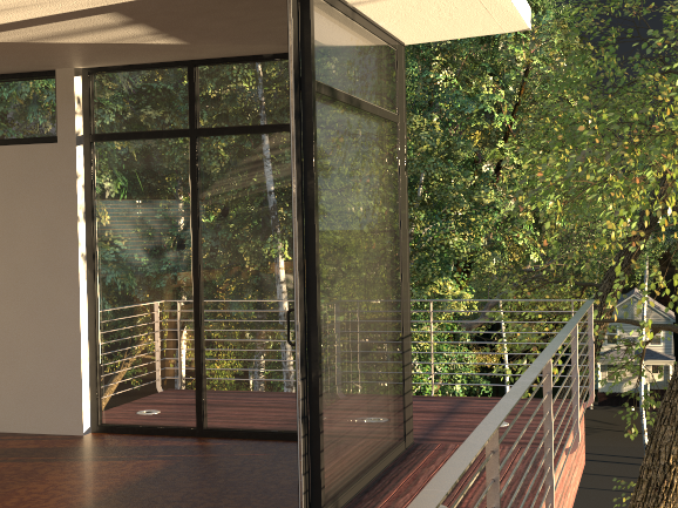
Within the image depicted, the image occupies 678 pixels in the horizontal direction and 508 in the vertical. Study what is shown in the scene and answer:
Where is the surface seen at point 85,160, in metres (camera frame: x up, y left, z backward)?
(0.64, 1.73, -7.05)

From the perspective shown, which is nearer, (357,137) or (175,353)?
(357,137)

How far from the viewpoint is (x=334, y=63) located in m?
5.02

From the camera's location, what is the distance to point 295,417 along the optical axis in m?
6.67

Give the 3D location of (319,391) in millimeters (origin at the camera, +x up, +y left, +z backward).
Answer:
(-621, 88, -4700)

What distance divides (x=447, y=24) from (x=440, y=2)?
1.81 ft

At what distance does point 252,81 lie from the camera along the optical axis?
669 centimetres

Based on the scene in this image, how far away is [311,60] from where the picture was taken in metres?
4.66

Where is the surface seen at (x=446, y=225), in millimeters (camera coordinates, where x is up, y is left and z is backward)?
(543, -2067, -19948)

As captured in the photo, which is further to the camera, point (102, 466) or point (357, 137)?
point (102, 466)

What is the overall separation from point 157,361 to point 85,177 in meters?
1.35

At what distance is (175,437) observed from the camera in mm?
6884

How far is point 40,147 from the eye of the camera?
7.03m

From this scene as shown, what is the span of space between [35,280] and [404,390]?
2.66m

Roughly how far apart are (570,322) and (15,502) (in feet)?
10.7

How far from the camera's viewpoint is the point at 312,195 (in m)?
4.68

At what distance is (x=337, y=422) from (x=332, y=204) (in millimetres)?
1045

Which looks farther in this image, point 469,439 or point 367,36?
point 367,36

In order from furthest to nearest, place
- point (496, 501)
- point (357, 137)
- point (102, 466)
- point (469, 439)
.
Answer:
point (102, 466)
point (357, 137)
point (496, 501)
point (469, 439)

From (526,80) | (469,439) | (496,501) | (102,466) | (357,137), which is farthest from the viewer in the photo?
(526,80)

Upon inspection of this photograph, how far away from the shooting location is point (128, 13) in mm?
4796

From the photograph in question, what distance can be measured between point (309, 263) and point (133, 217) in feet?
8.56

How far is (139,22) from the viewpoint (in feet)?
16.4
